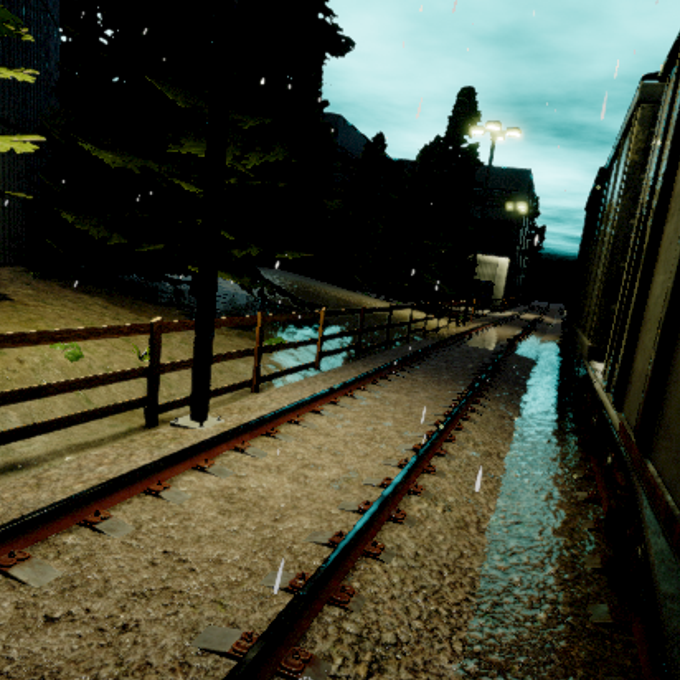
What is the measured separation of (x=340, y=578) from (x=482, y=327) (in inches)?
983

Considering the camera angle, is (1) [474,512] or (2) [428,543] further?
(1) [474,512]

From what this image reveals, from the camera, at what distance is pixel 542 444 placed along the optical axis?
305 inches

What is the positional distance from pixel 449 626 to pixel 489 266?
51659mm

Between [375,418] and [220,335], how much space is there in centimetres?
512

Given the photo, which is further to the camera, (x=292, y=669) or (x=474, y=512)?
(x=474, y=512)

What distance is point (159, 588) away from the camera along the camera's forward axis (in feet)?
11.5

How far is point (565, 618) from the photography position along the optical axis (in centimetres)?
349

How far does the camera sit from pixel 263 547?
4124 mm

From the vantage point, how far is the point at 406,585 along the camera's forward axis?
378 centimetres

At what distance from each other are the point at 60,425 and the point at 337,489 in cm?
304

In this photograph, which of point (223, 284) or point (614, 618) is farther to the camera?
point (223, 284)

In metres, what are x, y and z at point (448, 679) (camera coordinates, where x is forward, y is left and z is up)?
(2.97, -0.65, -2.04)

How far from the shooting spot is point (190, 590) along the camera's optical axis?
3517mm

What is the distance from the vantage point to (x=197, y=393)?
23.2ft

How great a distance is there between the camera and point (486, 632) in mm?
3372

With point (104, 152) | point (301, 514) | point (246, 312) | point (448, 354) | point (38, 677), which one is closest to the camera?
point (38, 677)

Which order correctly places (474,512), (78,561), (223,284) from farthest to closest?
(223,284), (474,512), (78,561)

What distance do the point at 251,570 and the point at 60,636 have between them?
1219 millimetres

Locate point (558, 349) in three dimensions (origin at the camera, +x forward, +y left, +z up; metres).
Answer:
(22.05, -9.50, -0.46)

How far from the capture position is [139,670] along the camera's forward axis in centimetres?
279

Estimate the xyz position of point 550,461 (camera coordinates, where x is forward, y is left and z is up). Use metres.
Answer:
(6.95, -2.92, -1.69)

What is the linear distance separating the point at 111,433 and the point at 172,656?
435 centimetres
